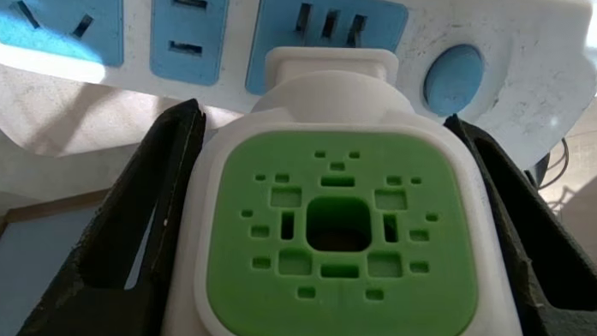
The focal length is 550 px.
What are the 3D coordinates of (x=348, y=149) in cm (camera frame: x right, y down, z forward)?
(0.8, -0.3, 9.1)

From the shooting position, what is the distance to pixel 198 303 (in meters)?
0.07

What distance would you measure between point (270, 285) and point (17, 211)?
5.541ft

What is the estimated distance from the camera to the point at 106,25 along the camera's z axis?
14.2 cm

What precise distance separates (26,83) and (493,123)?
0.532 feet

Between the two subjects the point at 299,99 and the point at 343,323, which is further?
the point at 299,99

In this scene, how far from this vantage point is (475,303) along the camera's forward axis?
2.95 inches

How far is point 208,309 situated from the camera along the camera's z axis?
7.4 cm

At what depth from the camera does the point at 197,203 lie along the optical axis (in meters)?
0.09

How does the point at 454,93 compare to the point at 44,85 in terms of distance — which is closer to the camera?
the point at 454,93

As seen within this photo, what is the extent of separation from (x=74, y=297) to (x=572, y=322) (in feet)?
0.23

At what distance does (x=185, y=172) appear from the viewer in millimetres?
102

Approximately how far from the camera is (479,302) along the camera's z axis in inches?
2.96

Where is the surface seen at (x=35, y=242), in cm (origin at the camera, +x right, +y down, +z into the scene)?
(-70.4, 19.7, 144.6)

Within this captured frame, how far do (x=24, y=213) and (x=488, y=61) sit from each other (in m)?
1.63

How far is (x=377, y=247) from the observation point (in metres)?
0.08

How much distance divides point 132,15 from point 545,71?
0.11m

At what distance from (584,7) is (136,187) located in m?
0.11

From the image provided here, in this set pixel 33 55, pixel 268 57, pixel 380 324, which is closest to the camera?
pixel 380 324

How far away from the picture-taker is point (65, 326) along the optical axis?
73mm

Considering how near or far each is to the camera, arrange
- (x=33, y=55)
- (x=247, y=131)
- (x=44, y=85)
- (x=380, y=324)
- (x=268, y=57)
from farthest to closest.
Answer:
(x=44, y=85) > (x=33, y=55) > (x=268, y=57) > (x=247, y=131) > (x=380, y=324)

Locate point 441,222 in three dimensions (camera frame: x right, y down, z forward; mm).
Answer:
(21, 8, 83)
